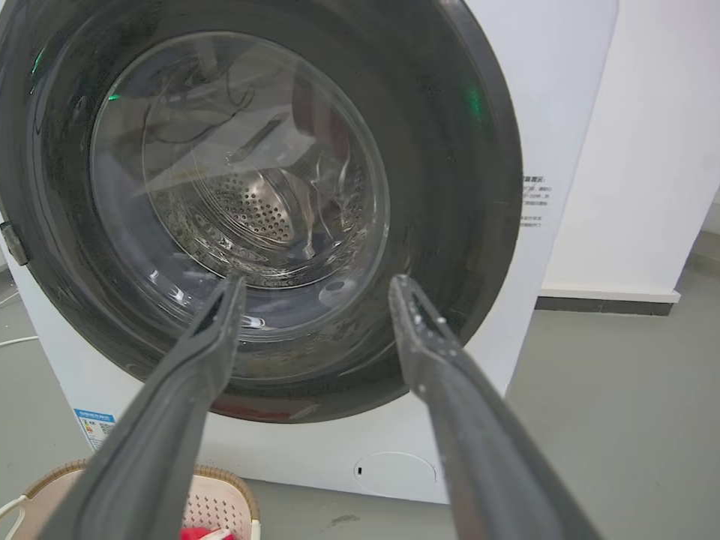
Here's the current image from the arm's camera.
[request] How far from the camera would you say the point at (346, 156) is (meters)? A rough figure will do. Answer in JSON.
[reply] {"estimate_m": 0.33}
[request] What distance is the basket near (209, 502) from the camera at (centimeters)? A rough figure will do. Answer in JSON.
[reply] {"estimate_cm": 47}
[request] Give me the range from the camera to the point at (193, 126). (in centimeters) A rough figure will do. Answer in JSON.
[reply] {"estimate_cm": 34}
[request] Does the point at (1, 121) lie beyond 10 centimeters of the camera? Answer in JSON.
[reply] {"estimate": true}
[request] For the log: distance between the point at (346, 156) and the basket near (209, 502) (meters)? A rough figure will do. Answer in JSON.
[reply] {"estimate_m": 0.48}
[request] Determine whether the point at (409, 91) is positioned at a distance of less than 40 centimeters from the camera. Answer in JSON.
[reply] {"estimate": true}
